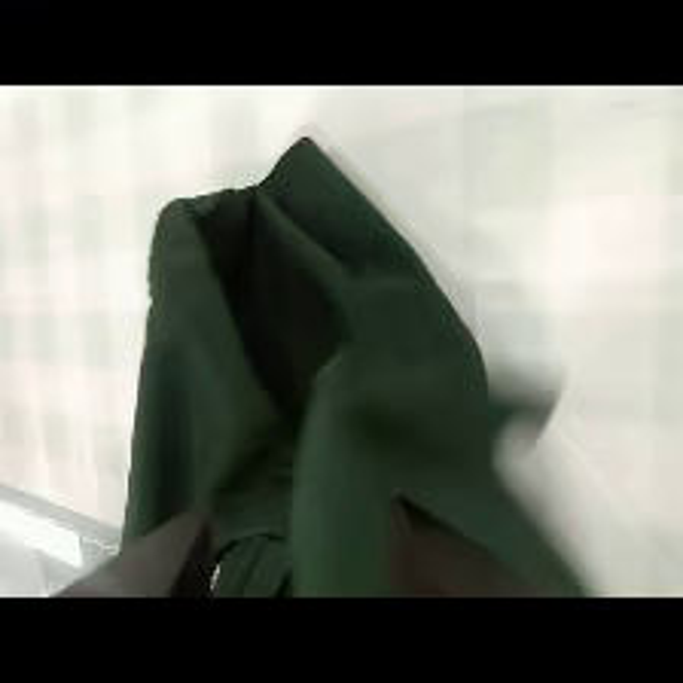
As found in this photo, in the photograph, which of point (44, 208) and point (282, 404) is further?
point (44, 208)

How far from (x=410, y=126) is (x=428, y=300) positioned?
0.249ft

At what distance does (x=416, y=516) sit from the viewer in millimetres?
177

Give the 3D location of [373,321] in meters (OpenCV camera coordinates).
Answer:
(0.035, -0.026, 0.314)

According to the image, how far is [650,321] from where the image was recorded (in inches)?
9.81

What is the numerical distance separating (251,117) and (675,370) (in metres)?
0.240

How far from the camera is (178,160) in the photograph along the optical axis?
41.4 cm

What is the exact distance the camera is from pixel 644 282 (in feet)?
0.816

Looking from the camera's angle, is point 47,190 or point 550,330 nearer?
point 550,330

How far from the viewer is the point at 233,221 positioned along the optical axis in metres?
0.370

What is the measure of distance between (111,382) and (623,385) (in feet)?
1.153

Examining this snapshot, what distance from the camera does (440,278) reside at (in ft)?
1.003

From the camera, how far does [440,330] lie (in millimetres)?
305

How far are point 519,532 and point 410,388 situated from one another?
0.075 m

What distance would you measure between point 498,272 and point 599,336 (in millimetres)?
48

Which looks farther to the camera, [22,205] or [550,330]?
[22,205]

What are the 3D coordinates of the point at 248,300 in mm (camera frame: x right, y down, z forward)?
(-25, -41, 364)

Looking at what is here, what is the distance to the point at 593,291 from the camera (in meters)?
0.261

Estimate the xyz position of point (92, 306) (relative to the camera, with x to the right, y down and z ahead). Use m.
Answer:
(-0.147, -0.053, 0.503)

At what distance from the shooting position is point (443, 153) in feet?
0.966

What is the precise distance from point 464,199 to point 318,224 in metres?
0.079
